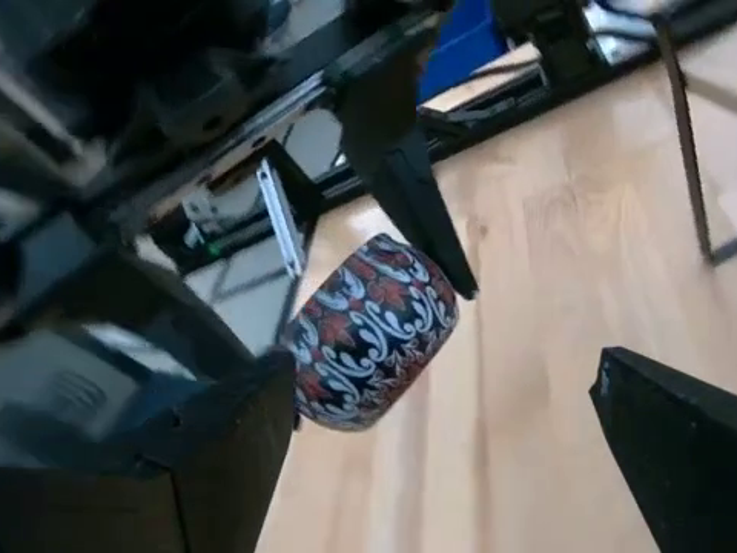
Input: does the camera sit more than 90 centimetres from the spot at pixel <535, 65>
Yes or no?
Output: no
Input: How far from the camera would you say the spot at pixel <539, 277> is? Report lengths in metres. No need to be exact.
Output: 0.40 metres
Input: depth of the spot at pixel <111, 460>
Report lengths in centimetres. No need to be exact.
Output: 6 centimetres
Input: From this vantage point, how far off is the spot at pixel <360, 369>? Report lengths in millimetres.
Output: 130 millimetres
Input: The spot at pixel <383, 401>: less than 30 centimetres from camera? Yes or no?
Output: yes
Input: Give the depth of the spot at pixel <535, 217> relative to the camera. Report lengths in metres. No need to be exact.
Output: 0.44 metres
